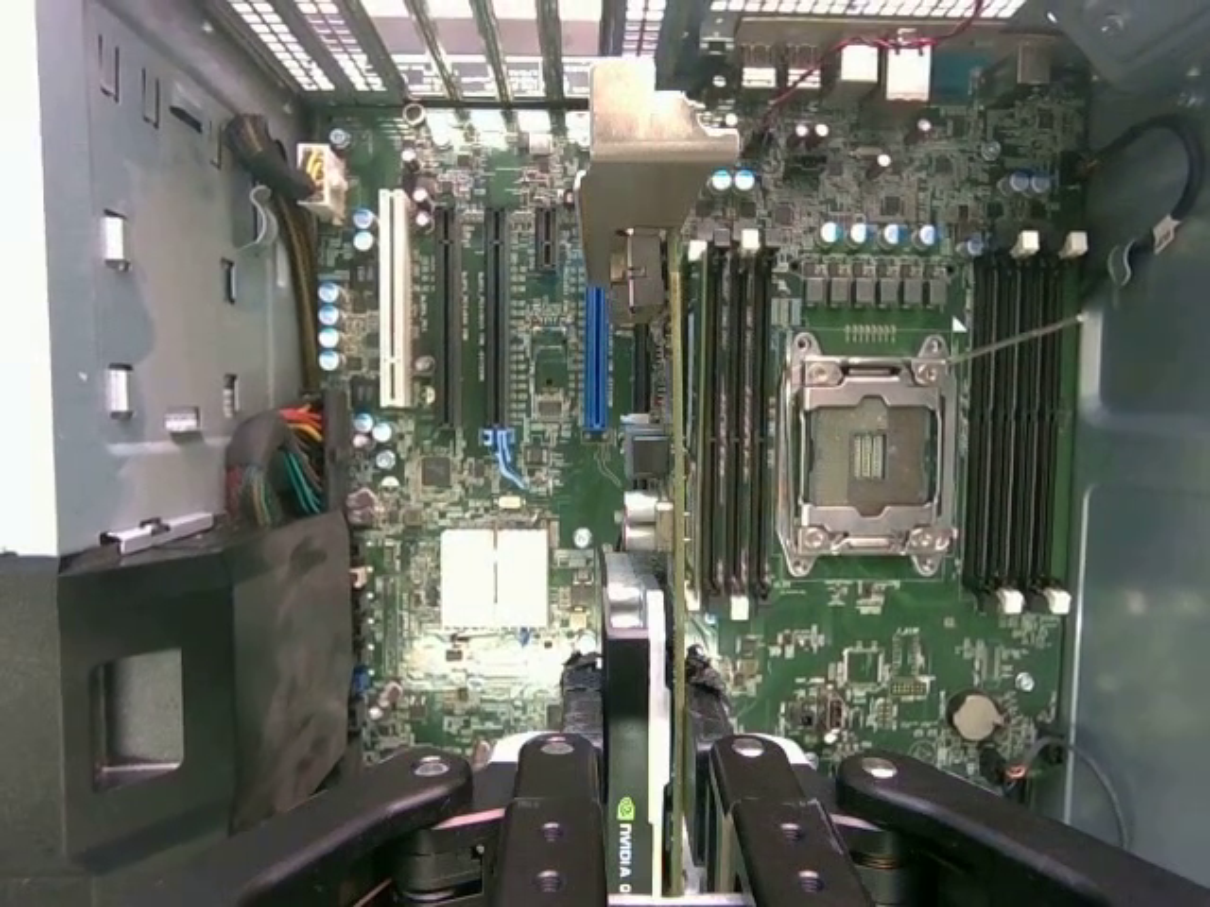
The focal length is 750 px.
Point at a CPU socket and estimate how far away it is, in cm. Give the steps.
Location: (866, 426)
Edge pixels: (867, 358), (867, 554)
Apparent size = 554 - 358 = 196 px
Physical size ≈ 8.3 cm
Distance from the camera = focal length · physical size / apparent size = 750 · 8.3 / 196 = 31.8 cm
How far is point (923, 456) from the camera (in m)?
0.317
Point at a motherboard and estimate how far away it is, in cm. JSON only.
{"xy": [876, 565], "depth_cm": 32.1}
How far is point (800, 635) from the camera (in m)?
0.322
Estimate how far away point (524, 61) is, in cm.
27.0
